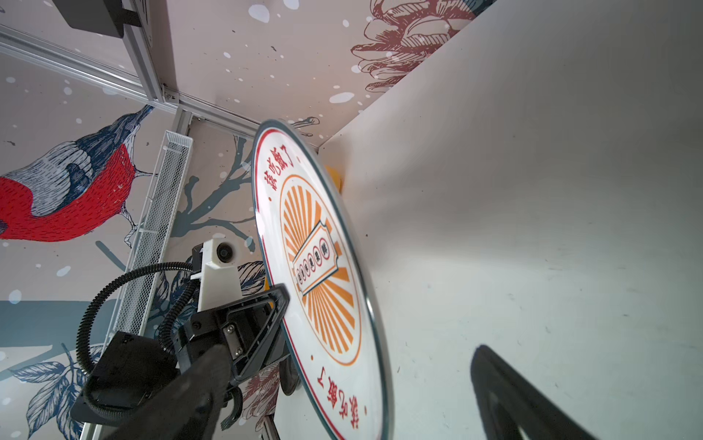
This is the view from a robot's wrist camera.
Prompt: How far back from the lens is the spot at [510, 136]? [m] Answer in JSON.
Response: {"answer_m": 0.239}

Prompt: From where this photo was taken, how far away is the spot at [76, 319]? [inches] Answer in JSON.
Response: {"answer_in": 20.6}

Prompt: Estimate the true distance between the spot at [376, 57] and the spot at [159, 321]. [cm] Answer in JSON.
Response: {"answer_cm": 72.1}

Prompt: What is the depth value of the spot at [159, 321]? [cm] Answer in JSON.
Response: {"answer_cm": 59.1}

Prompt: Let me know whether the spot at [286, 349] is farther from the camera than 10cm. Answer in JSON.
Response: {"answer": true}

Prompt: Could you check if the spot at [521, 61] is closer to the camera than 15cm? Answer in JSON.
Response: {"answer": false}

